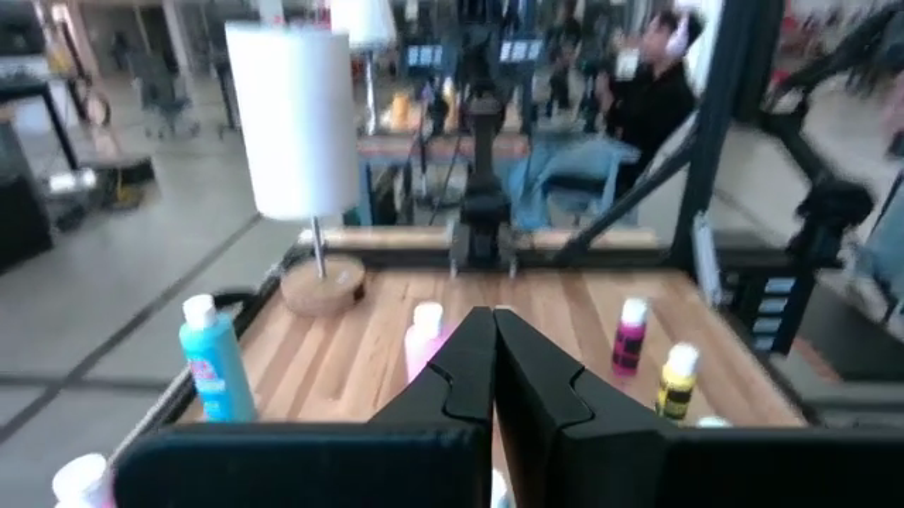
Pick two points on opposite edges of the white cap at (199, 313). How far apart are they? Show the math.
Physical span ≈ 3.5 cm
Edge pixels: (195, 295), (203, 328)
Span in pixels = √((203 - 195)² + (328 - 295)²) = 34 px
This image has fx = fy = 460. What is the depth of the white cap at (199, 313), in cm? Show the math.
Distance from the camera = focal length · physical span / span in pixels = 460 · 3.5 / 34 = 47.4 cm
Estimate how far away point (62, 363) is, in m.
1.971
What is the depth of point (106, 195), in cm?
371.2
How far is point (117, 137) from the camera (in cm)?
489.1
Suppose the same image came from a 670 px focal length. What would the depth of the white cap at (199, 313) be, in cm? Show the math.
Distance from the camera = focal length · physical span / span in pixels = 670 · 3.5 / 34 = 69.0 cm
